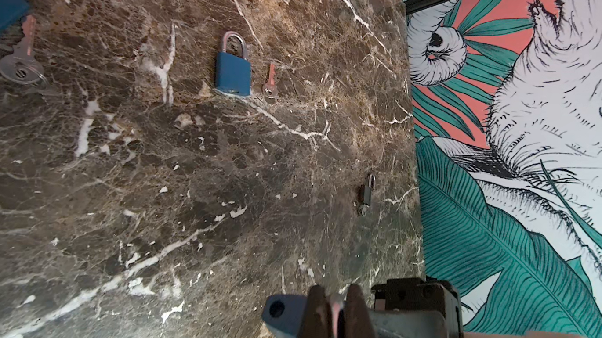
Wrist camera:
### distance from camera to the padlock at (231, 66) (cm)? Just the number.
30.7

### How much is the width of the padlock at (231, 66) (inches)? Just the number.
1.4

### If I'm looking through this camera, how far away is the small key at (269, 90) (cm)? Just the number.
36.1

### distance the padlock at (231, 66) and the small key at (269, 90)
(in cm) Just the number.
6.3

